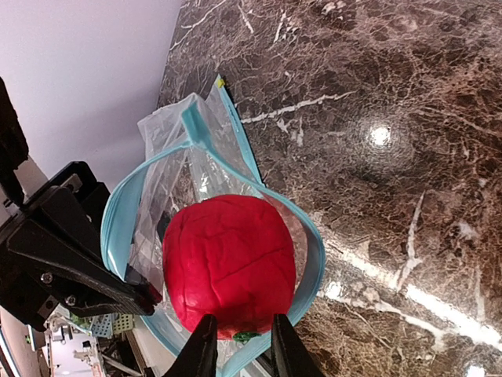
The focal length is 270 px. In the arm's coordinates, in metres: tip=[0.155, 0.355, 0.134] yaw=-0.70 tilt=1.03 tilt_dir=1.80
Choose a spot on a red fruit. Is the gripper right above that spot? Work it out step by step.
Red fruit: pixel (229, 251)
Going straight down, the gripper lands at: (244, 325)
Gap right in the picture ≈ -0.007 m
Gap up in the picture ≈ 0.029 m
Picture right, in the arm's axes = (cos(yaw), sin(yaw)) = (cos(-0.70), sin(-0.70)) = (0.765, -0.644)
Picture up, in the arm's axes = (-sin(yaw), cos(yaw)) = (0.644, 0.765)
Move = gap right × picture right + gap up × picture up = -0.007 × (0.765, -0.644) + 0.029 × (0.644, 0.765) = (0.013, 0.027) m
New position = tip + move = (0.155, 0.355) + (0.013, 0.027) = (0.168, 0.382) m
Distance to move = √(0.013² + 0.027²) = 0.030 m
Lined up (within 0.02 m)? 0.030 ≥ 0.02, so no
